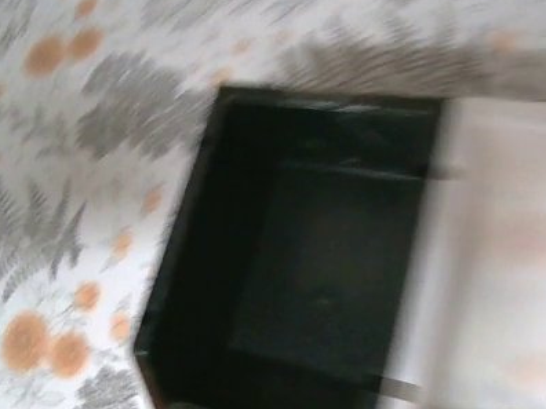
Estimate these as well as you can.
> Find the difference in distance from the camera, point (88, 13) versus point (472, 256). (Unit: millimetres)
185 millimeters
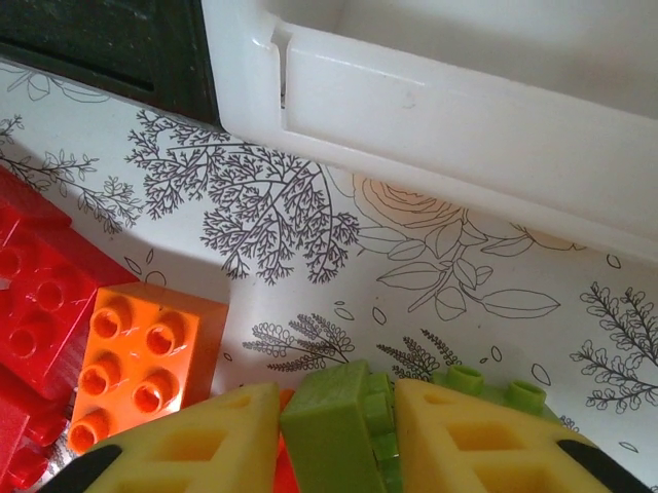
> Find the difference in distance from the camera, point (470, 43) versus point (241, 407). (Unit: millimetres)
34 millimeters
